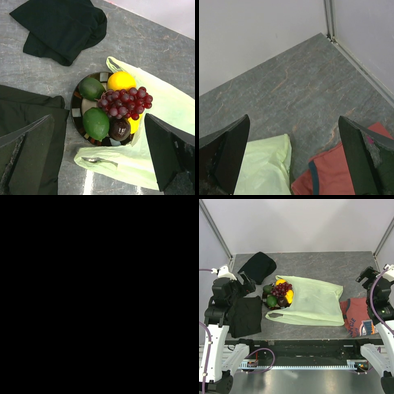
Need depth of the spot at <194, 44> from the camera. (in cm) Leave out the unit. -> 71
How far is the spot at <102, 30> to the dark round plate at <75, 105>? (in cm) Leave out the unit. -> 27
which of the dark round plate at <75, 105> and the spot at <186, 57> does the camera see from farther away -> spot at <186, 57>
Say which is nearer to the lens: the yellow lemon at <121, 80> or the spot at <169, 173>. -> spot at <169, 173>
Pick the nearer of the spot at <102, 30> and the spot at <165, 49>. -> spot at <102, 30>
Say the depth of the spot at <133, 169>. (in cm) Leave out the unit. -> 42
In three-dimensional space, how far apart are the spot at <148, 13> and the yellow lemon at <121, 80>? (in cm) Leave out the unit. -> 38
